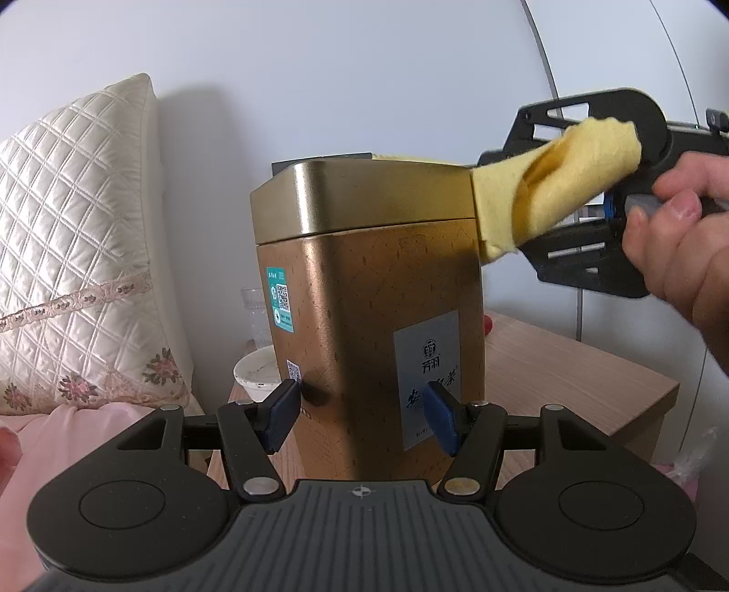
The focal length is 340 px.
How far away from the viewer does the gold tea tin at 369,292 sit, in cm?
13.1
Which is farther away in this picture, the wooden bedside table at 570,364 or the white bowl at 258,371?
white bowl
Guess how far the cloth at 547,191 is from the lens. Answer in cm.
14.8
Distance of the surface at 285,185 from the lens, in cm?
12.3
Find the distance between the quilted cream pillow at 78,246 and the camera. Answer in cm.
33.5
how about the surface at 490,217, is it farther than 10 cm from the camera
Yes.
